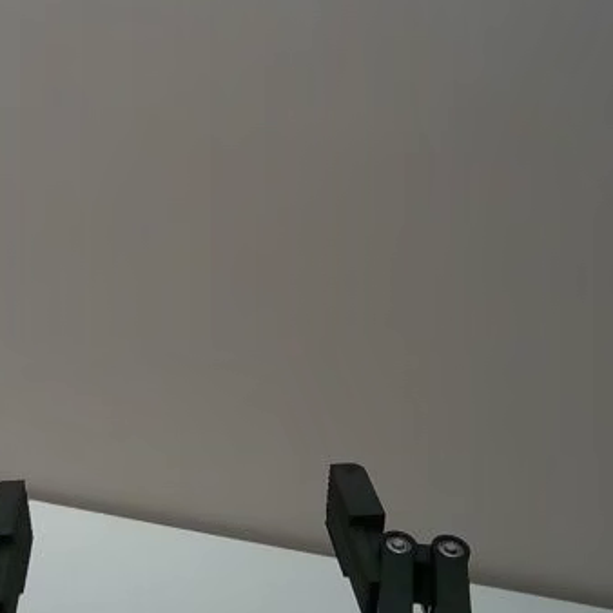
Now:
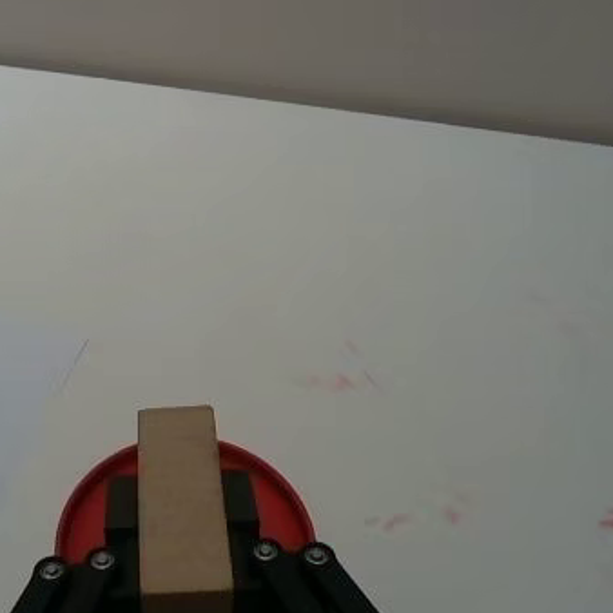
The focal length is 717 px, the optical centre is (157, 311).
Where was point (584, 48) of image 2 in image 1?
[557, 534]
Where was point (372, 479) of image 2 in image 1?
out of view
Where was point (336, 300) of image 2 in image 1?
out of view
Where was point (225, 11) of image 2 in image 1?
[272, 488]
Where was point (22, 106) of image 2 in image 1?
[109, 559]
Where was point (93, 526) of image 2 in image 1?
out of view
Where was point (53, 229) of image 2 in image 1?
out of view
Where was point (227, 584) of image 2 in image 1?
out of view
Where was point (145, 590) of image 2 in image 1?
out of view
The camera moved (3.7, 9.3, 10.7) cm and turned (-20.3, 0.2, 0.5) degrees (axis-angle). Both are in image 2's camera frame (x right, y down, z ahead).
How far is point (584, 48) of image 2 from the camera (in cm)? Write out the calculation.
In image 1: (557, 534)
Lens distortion: too large to triangulate
Depth by eye: about 31.2 cm
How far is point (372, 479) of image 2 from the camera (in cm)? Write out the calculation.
In image 1: out of view, so can't triangulate
Depth by eye: about 19.9 cm
